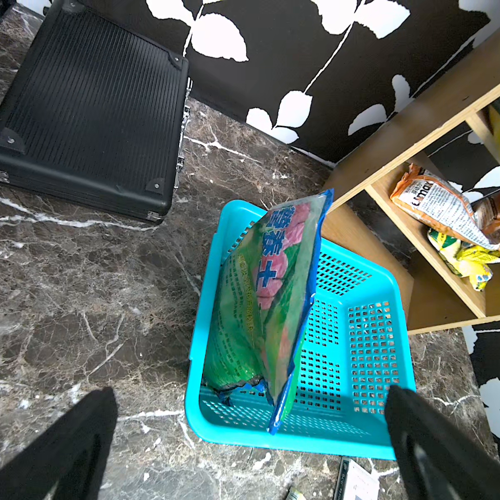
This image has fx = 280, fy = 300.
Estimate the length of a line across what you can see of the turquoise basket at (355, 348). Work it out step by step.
Real span ~ 26.0 cm
Edge pixels: (287, 449), (327, 241)
Span in the image = sqrt((327 - 287)**2 + (449 - 241)**2) = 212 px
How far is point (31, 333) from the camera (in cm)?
29.8
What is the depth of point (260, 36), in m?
0.49
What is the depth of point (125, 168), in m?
0.36
